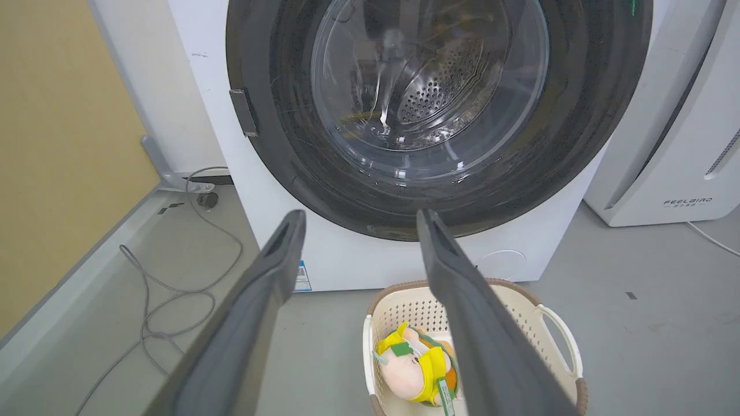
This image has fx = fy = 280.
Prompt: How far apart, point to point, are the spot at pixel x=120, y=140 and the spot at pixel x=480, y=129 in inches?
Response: 39.9 in

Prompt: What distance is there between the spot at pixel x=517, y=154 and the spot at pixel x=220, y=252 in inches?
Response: 31.6 in

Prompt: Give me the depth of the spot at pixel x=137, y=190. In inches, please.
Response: 35.7 in

